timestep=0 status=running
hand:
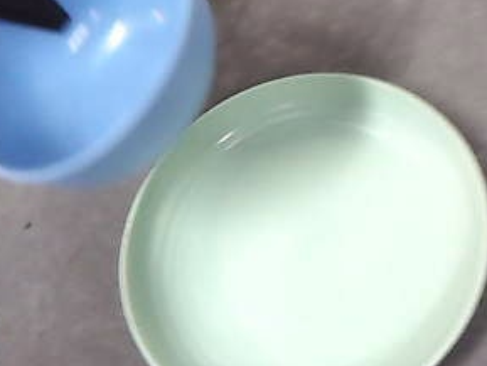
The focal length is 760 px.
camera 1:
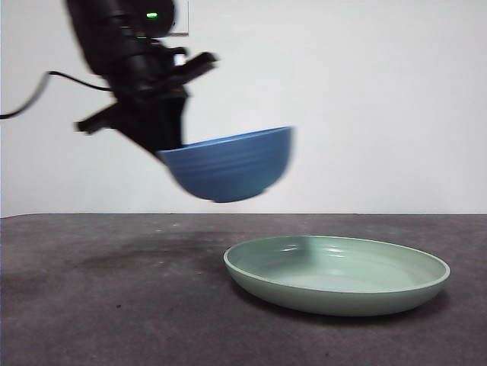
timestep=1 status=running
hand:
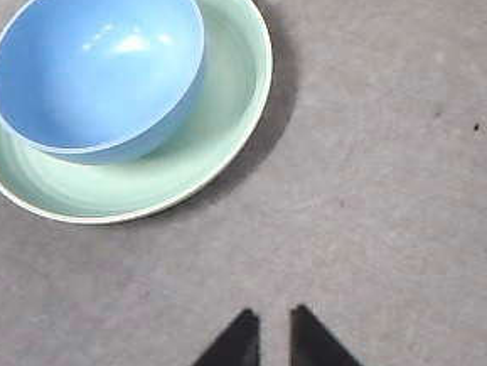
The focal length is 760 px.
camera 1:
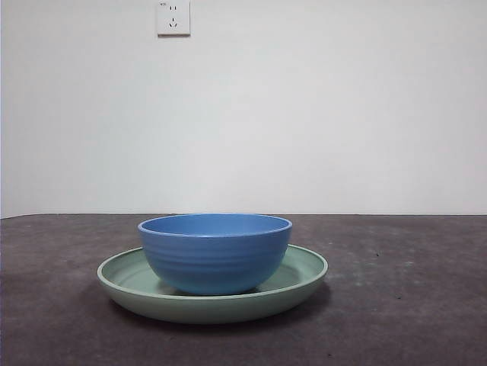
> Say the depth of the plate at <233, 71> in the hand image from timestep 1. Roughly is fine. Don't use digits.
forty-nine centimetres
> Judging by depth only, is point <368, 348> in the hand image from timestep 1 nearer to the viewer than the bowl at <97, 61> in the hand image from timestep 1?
yes
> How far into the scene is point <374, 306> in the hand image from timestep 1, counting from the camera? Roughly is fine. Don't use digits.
forty-one centimetres
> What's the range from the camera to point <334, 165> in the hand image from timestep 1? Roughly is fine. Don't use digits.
forty-five centimetres
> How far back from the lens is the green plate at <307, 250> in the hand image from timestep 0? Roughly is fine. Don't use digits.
forty-two centimetres
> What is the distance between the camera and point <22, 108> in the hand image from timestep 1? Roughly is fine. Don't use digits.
forty-eight centimetres
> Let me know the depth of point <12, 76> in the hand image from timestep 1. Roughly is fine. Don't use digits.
forty-eight centimetres
